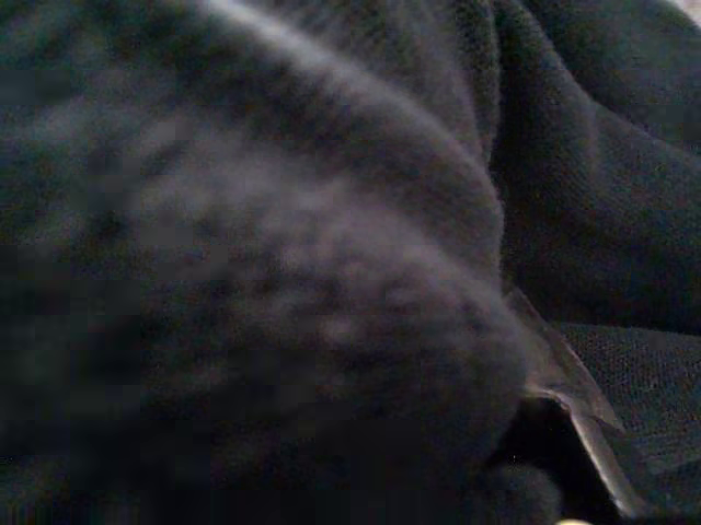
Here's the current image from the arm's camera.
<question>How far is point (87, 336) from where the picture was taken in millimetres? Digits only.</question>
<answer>61</answer>
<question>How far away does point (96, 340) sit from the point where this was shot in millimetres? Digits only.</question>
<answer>61</answer>
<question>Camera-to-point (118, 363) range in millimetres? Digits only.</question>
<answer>62</answer>
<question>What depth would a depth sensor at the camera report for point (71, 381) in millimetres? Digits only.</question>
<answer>61</answer>
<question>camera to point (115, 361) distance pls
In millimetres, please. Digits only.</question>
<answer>62</answer>
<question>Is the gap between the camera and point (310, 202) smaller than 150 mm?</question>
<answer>yes</answer>
